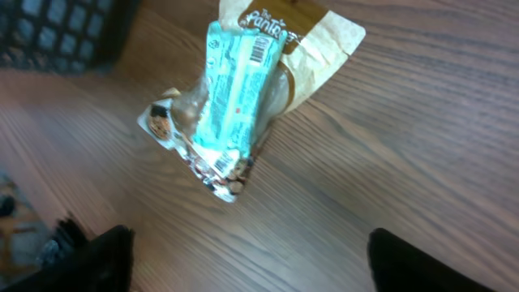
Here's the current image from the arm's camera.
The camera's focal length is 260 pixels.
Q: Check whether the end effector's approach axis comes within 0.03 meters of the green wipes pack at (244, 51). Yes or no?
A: no
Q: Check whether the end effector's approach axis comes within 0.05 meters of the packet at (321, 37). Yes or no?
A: no
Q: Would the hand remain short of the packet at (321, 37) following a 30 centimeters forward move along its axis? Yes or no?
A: no
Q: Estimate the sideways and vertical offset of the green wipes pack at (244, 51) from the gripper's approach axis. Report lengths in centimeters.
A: The gripper should go 1.3 centimeters left and 4.9 centimeters up.
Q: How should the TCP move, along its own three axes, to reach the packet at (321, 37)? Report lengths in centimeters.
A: Measured from the fingertips in the end effector's frame, the packet at (321, 37) lies 6.0 centimeters right, 6.0 centimeters up and 19.8 centimeters forward.
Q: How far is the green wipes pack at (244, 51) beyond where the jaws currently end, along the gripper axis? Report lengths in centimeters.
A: 18.5 centimeters in the pointing direction.
